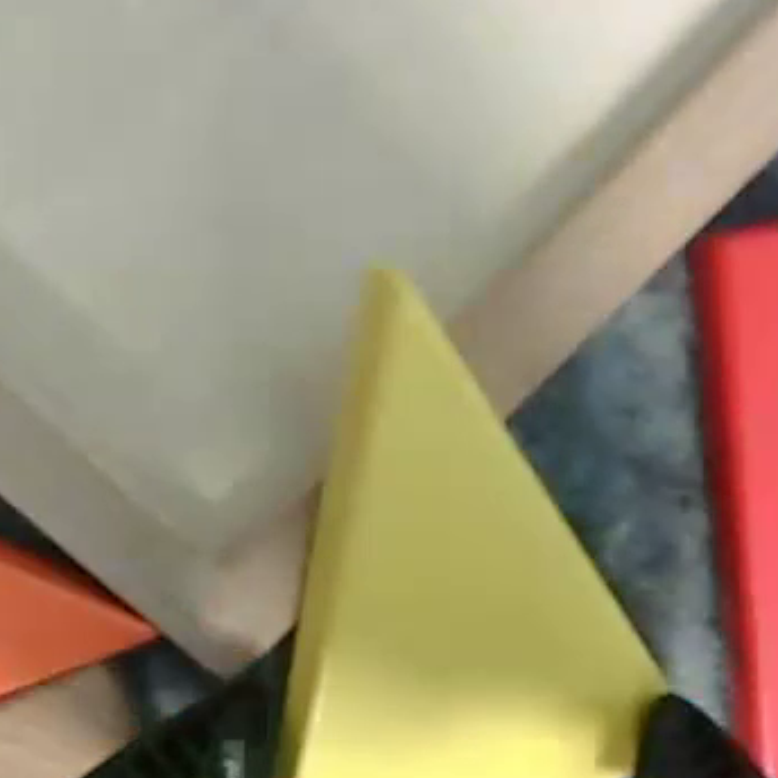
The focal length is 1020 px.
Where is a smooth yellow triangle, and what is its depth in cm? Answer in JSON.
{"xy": [473, 679], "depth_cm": 10.5}
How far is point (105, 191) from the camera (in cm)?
10.1
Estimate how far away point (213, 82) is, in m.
0.098
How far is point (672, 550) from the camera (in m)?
0.116
